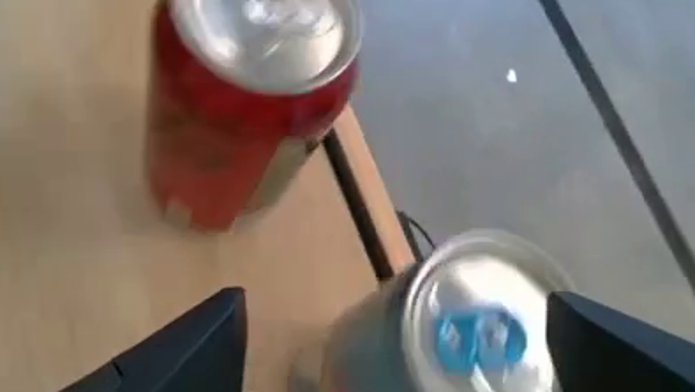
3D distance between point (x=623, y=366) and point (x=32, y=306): 0.7 ft
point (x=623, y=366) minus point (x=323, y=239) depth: -0.7 ft
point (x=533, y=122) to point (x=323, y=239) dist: 4.7 ft
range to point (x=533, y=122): 5.2 ft
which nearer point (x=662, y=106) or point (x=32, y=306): point (x=32, y=306)
